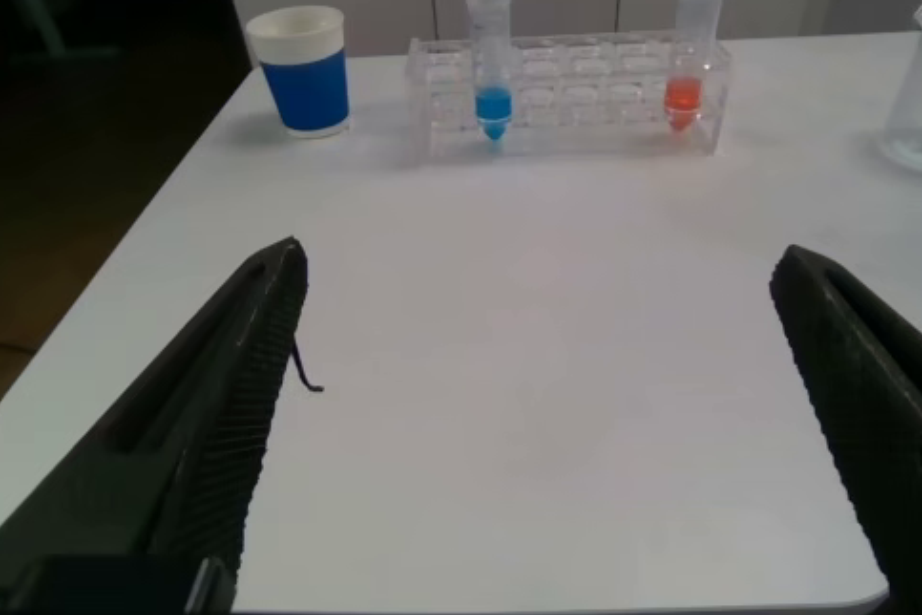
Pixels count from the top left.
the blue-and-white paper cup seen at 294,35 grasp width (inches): 2.5
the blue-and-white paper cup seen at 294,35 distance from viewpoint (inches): 18.5
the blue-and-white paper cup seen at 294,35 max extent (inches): 4.1
